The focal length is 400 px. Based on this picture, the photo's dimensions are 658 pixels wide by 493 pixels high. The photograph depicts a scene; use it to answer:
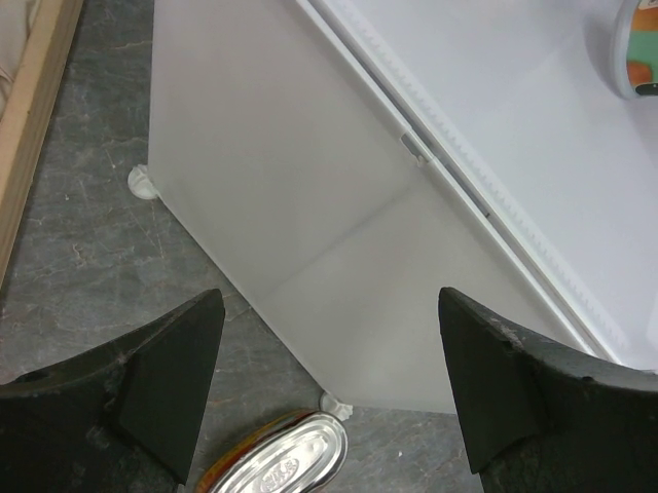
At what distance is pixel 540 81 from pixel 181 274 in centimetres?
34.2

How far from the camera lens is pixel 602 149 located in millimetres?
218

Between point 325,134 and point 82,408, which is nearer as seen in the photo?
point 82,408

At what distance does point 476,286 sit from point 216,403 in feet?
0.962

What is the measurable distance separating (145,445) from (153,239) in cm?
34.1

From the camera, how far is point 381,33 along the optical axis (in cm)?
16.4

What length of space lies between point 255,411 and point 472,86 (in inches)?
13.49

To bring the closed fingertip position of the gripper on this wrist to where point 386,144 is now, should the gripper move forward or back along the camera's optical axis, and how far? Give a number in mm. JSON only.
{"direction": "forward", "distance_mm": 19}

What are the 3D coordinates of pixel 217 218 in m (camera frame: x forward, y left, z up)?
(0.336, 0.099, 0.023)

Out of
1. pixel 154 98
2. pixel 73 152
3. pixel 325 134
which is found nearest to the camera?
pixel 325 134

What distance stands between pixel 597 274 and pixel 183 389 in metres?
0.173

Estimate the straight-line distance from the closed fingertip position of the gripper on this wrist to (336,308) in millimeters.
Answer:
139

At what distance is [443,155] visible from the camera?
0.514 ft

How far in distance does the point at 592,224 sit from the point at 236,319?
32.4 centimetres

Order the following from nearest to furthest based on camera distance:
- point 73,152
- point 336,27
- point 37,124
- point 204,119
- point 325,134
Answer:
point 336,27 → point 325,134 → point 204,119 → point 37,124 → point 73,152

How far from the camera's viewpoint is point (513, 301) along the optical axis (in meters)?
0.173

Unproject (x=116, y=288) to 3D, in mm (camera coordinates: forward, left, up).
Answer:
(369, 203, -39)

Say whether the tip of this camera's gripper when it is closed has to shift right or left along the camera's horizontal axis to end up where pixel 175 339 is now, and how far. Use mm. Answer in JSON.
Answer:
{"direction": "left", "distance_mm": 40}

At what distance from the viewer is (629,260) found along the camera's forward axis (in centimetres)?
19.1

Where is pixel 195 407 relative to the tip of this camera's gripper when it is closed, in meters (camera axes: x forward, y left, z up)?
(-0.030, 0.039, -0.029)

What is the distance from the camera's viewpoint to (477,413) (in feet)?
0.350

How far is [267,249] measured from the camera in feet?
0.999

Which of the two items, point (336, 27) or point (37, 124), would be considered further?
point (37, 124)

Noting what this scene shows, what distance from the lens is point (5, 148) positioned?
1.045 ft

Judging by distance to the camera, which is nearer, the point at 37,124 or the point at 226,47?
the point at 226,47

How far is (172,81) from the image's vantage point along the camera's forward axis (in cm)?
25.1

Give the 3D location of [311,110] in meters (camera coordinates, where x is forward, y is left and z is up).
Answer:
(0.185, 0.011, 0.063)
